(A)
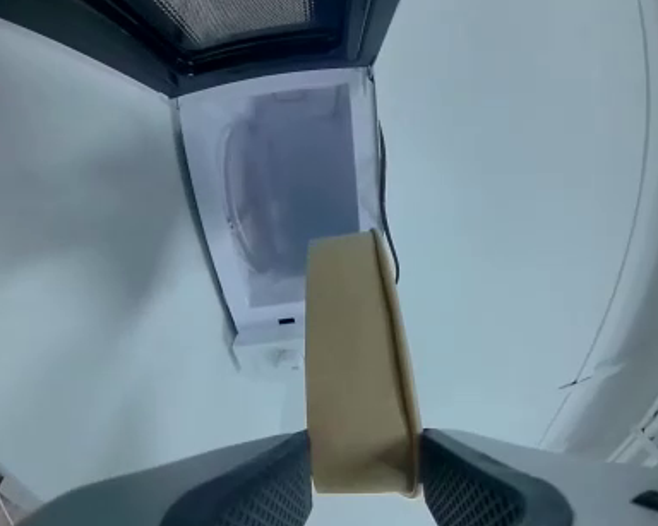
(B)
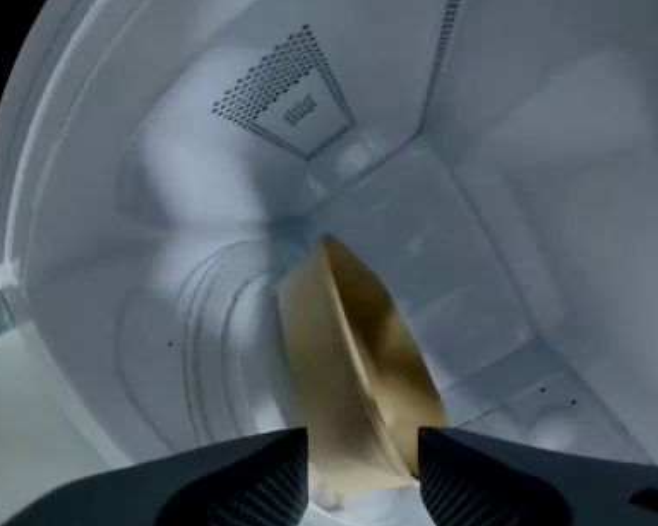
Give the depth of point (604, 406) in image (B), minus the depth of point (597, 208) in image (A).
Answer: -40.8cm
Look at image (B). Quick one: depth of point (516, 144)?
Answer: 28.9cm
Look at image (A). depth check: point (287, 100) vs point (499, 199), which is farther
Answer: Point (499, 199)
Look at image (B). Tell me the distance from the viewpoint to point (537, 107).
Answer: 27.1cm
